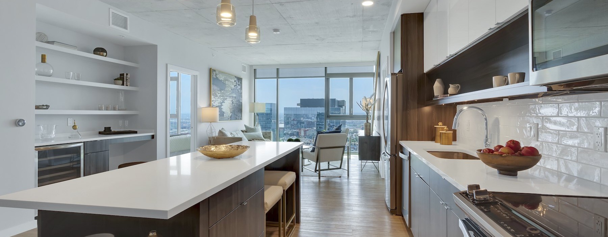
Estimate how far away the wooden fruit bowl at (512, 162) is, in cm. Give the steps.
Edge pixels: (476, 153), (541, 158)
Real span: about 30.9 cm
Apparent span = sqrt((541 - 476)^2 + (158 - 153)^2) = 65 px
Focal length: about 290 px
Depth = focal length * real span / apparent span = 290 * 30.9 / 65 = 137.9 cm
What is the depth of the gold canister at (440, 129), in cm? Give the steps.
Edge pixels: (439, 122), (439, 142)
Real span: about 21.3 cm
Apparent span = 142 - 122 = 20 px
Depth = focal length * real span / apparent span = 290 * 21.3 / 20 = 308.9 cm
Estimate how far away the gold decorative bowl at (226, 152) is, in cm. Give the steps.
Edge pixels: (197, 149), (248, 149)
Real span: about 36.0 cm
Apparent span = 248 - 197 = 51 px
Depth = focal length * real span / apparent span = 290 * 36.0 / 51 = 204.7 cm
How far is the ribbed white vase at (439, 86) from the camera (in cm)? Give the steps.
Edge pixels: (438, 78), (438, 96)
Real span: about 17.2 cm
Apparent span = 96 - 78 = 18 px
Depth = focal length * real span / apparent span = 290 * 17.2 / 18 = 277.1 cm
